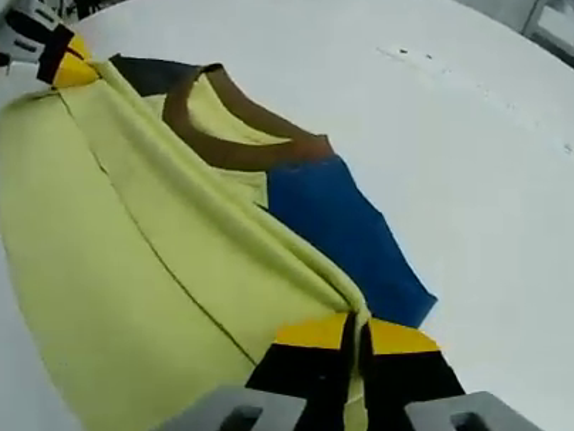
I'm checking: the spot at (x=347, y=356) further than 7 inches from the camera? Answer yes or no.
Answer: No
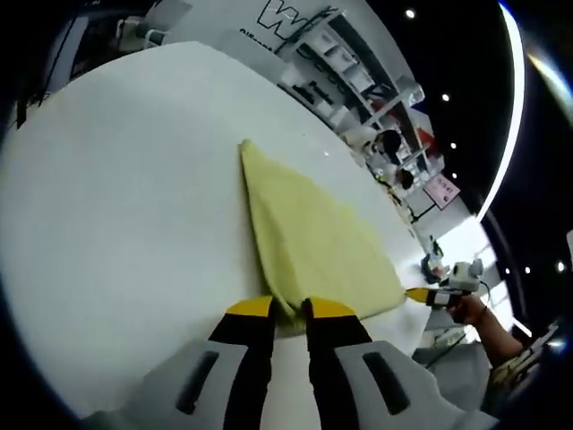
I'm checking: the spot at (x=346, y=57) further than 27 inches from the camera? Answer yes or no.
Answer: Yes
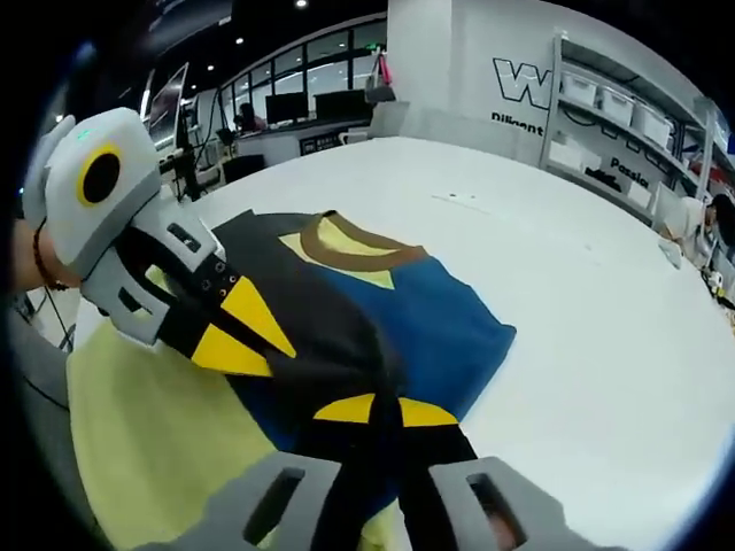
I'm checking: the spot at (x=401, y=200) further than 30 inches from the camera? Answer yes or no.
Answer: No
